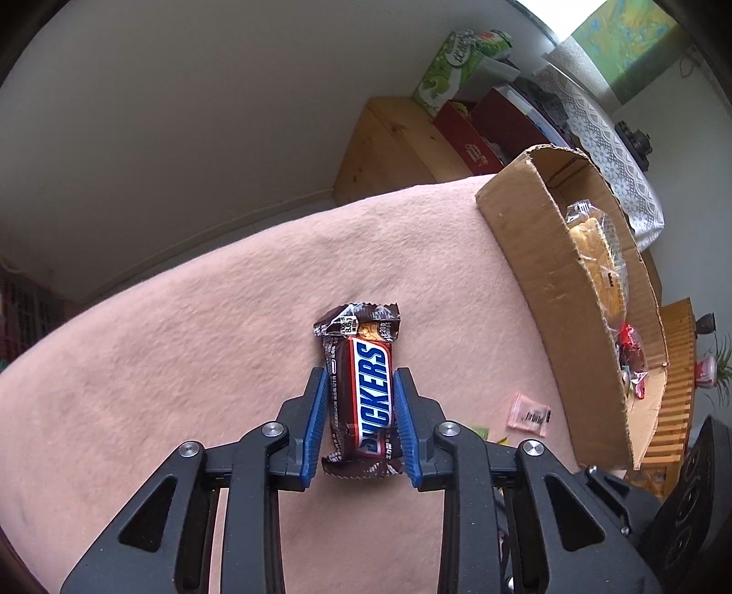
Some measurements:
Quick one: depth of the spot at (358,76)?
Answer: 480 mm
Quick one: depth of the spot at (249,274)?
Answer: 128 mm
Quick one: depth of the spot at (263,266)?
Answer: 131 mm
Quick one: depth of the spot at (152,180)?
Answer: 440 mm
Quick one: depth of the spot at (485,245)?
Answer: 181 mm
